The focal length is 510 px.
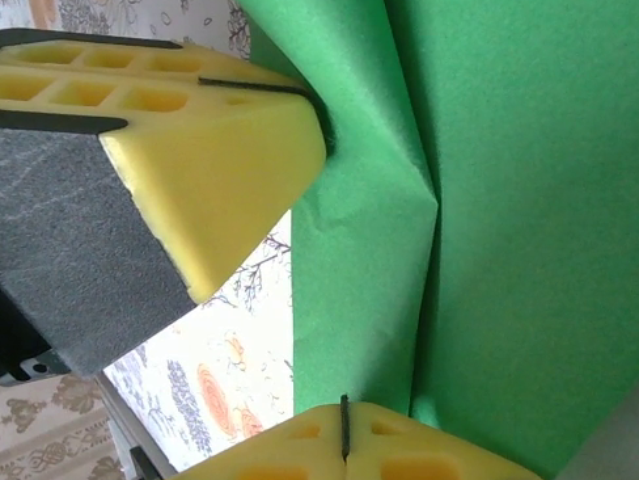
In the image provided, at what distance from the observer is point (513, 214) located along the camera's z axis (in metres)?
0.06

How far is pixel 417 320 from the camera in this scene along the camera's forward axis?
81 millimetres

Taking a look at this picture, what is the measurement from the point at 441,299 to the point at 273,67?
0.06m

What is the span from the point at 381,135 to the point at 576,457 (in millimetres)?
58

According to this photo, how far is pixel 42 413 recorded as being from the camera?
0.69 m

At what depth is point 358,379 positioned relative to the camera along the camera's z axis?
99 millimetres

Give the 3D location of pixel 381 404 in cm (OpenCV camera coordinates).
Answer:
(1.1, 3.0, 9.4)

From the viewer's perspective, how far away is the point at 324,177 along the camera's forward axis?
104 millimetres

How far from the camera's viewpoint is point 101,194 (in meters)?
0.08

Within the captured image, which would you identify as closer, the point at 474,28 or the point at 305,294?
the point at 474,28

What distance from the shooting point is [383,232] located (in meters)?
0.09

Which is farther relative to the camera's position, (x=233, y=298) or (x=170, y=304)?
(x=233, y=298)

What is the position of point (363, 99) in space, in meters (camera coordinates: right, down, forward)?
(0.007, -0.021, 0.076)

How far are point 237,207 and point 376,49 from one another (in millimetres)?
36

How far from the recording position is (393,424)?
0.264 feet

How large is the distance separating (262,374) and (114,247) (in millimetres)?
102

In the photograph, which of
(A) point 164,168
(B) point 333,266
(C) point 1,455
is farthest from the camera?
(C) point 1,455

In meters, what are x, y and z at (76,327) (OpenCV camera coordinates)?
(-0.045, 0.016, 0.097)

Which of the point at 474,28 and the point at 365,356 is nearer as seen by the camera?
the point at 474,28

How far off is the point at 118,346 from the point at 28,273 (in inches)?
0.86

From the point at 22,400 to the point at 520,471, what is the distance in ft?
2.47

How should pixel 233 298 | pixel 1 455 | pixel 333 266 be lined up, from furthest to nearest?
pixel 1 455 > pixel 233 298 > pixel 333 266

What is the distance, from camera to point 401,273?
0.08m
